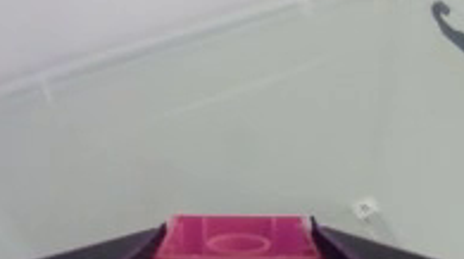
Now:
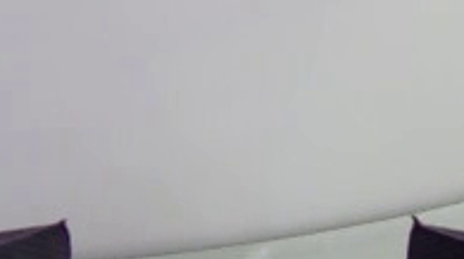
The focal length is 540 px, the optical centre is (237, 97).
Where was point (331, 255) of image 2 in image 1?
[49, 103]
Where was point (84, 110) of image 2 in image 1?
out of view
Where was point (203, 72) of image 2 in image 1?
out of view
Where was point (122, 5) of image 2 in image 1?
out of view
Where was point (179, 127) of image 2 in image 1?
out of view
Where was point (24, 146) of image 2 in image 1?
out of view
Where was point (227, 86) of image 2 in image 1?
out of view
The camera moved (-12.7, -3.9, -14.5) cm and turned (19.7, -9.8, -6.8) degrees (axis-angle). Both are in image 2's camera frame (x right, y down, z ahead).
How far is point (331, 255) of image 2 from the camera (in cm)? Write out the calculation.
Same point in image 1: (49, 103)
Lens distortion: too large to triangulate
Depth by eye ≈ 40.0 cm
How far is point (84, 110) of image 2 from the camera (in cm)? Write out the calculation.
Same point in image 1: out of view, so can't triangulate
Depth by eye ≈ 61.3 cm
